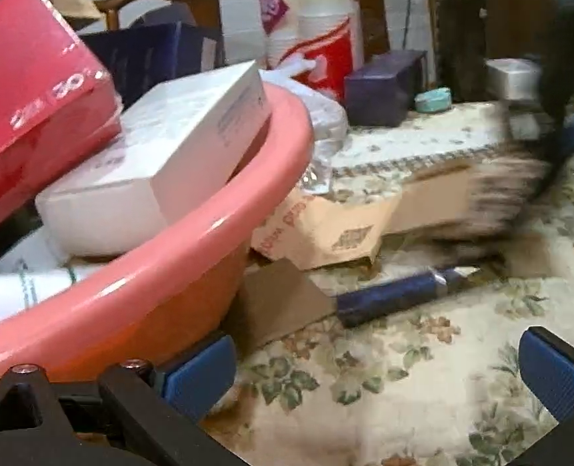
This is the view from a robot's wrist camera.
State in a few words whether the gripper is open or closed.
Open, with its fingers wide apart.
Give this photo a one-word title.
Clutter
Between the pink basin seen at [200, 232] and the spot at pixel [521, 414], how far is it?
I'd say 14.8 cm.
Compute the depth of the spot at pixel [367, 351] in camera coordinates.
Close to 23.3 cm.
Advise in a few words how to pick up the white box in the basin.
Grip its sides gently, without crushing it.
